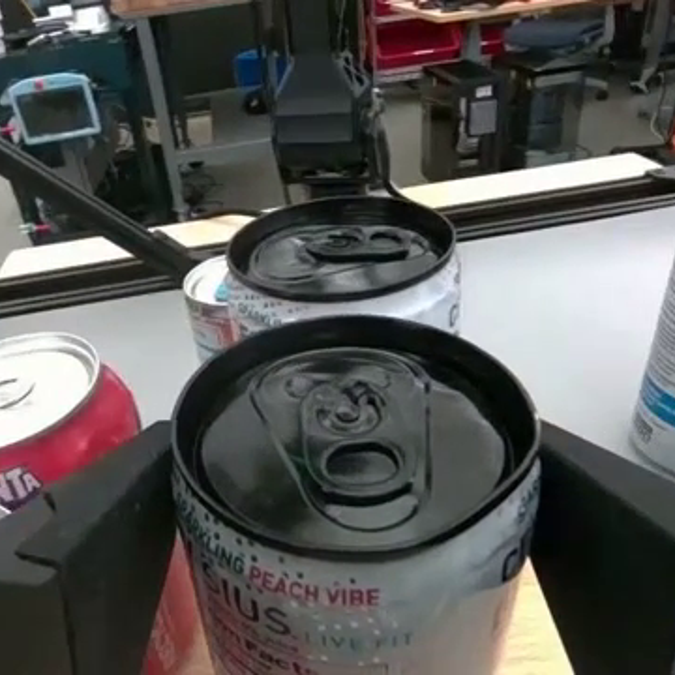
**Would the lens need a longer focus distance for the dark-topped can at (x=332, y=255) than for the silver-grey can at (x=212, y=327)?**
No

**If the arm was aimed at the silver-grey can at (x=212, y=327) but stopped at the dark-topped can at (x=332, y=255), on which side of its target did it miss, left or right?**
Right

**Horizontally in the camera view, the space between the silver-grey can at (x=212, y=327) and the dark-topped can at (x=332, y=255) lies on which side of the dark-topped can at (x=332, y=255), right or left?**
Left

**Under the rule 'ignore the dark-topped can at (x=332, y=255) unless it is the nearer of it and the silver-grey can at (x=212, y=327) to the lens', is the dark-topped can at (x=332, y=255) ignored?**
No

